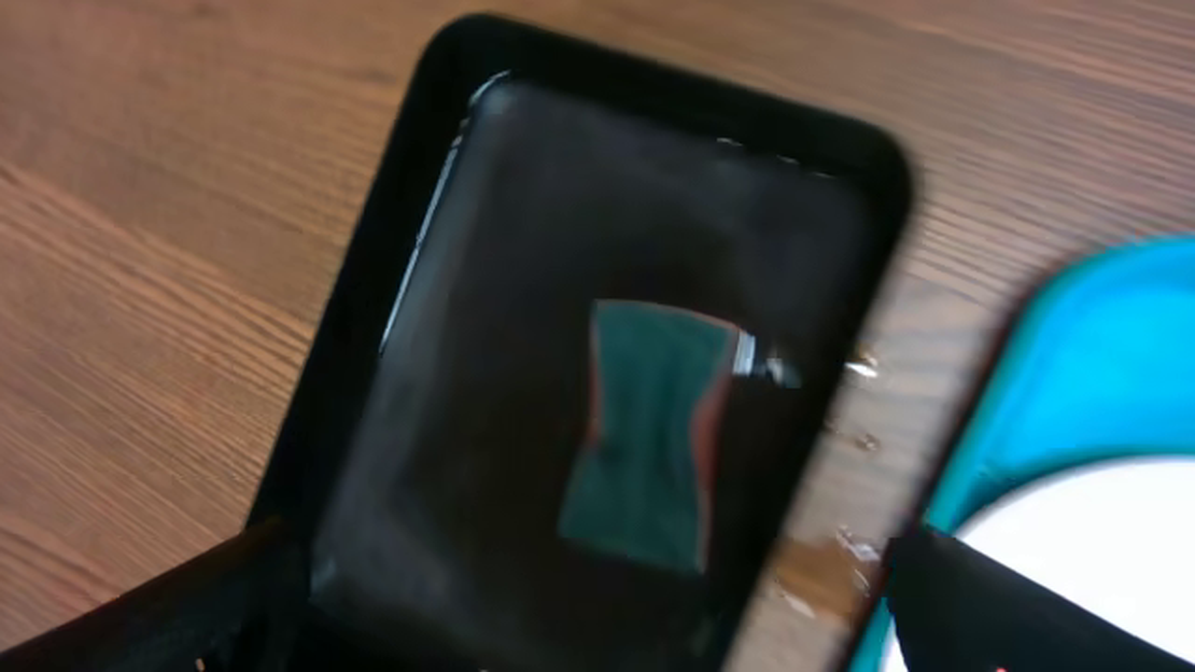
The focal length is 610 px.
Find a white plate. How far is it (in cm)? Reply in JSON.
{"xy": [1089, 531], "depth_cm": 19.9}
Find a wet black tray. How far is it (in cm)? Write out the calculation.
Position in the image: (594, 176)
Edges: (330, 298), (799, 473)
Span in pixels = sqrt((799 - 330)**2 + (473 - 298)**2) = 501 px
Actual span ~ 19.3 cm
Distance from the camera = focal length * actual span / span in pixels = 610 * 19.3 / 501 = 23.5 cm
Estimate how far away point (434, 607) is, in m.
0.259
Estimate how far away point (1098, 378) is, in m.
0.211
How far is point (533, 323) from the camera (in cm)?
25.6
